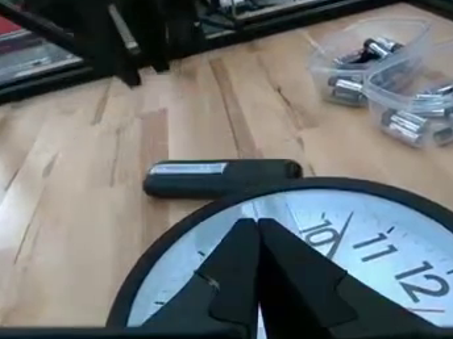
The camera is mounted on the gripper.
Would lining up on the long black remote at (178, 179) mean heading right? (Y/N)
N
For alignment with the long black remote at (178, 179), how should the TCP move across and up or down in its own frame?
left by 4.5 cm; down by 8.6 cm
